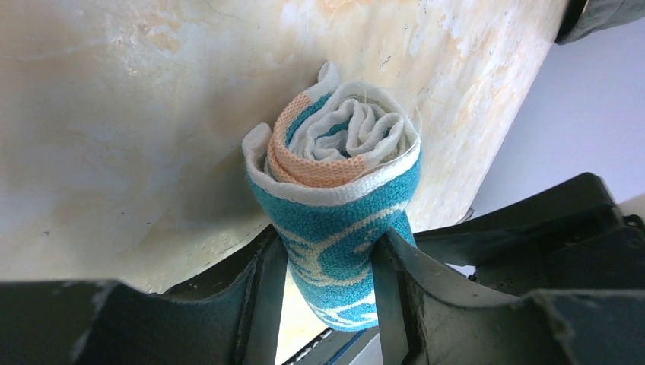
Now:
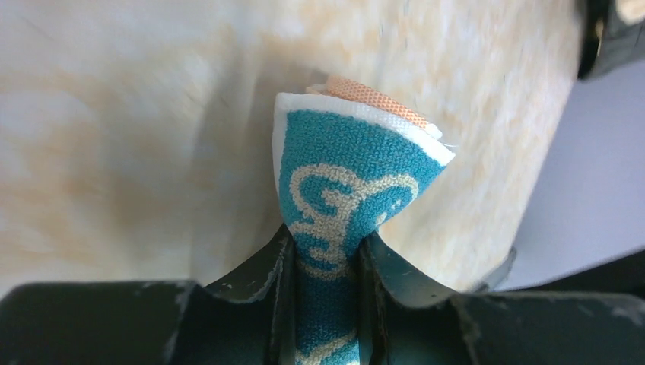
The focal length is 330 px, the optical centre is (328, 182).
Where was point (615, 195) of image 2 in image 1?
[570, 160]
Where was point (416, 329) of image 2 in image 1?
on the gripper
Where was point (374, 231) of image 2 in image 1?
on the gripper
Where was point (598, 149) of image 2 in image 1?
[562, 115]
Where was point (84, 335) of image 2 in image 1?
on the gripper
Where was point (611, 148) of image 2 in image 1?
[574, 115]
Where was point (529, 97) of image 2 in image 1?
[518, 47]
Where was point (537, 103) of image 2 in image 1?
[522, 55]
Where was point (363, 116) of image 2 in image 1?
moved
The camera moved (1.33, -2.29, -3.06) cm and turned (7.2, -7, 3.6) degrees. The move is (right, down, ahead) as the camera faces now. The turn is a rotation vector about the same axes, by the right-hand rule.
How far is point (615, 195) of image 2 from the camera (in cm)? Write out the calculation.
Match in image 1: (570, 160)
Lens distortion: small
Corrected for the turn = (570, 160) rotated by (-7.2, 7, -3.6) degrees = (637, 183)
Shift in x = 637 - 615 = 22 px
Pixels from centre = 637 - 328 = 309 px
Depth = (focal length × move right - pixels from centre × move ahead) / shift = (330 × 1.33 - 309 × (-3.06)) / 22 = (438.9 - (-945.54)) / 22 = 1384.44 / 22 = 62.9 cm
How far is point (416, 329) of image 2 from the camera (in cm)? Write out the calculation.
Match in image 1: it moves with the camera, so can't triangulate
Depth ≈ 4.9 cm
